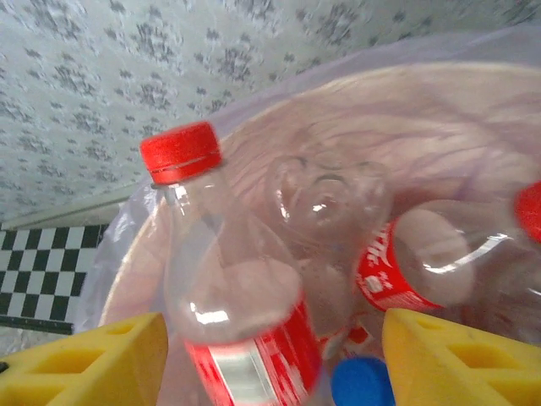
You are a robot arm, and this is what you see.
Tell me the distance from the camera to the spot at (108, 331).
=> About 3.1 in
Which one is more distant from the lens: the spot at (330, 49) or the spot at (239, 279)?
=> The spot at (330, 49)
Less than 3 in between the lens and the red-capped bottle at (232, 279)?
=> No
